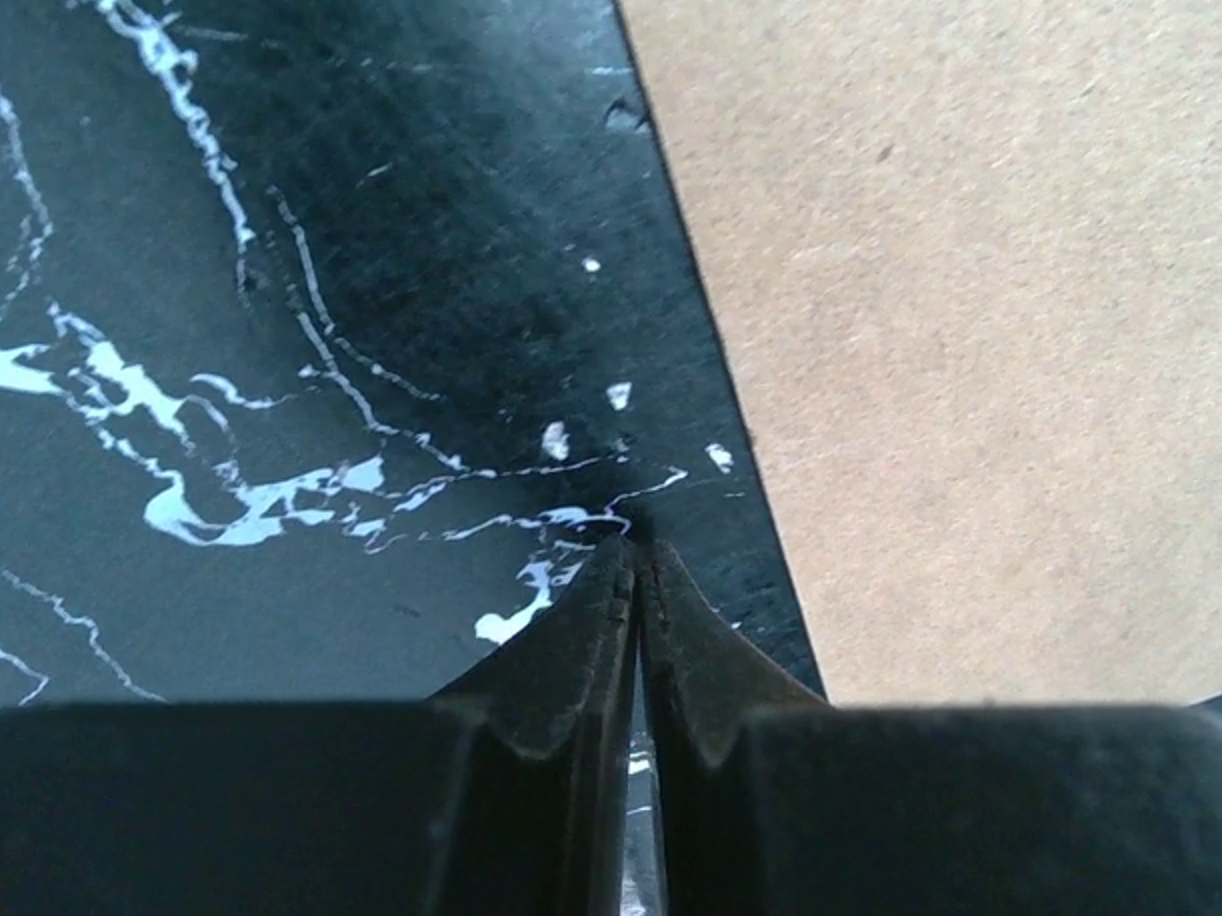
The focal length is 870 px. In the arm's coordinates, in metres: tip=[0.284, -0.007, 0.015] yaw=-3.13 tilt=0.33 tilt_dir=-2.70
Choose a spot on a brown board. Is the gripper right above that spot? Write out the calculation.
Brown board: pixel (1097, 205)
Where the gripper would land: (634, 547)
Gap right in the picture ≈ 0.069 m
Gap up in the picture ≈ 0.056 m
Picture right, in the arm's axes = (cos(yaw), sin(yaw)) = (cos(-3.13), sin(-3.13)) = (-1.000, -0.012)
Picture up, in the arm's axes = (-sin(yaw), cos(yaw)) = (0.012, -1.000)
Move = gap right × picture right + gap up × picture up = 0.069 × (-1.000, -0.012) + 0.056 × (0.012, -1.000) = (-0.068, -0.057) m
Goal = tip + move = (0.284, -0.007) + (-0.068, -0.057) = (0.216, -0.064) m
Length of the move = √((-0.068)² + (-0.057)²) = 0.089 m
Lined up (within 0.02 m)? 0.089 ≥ 0.02, so no
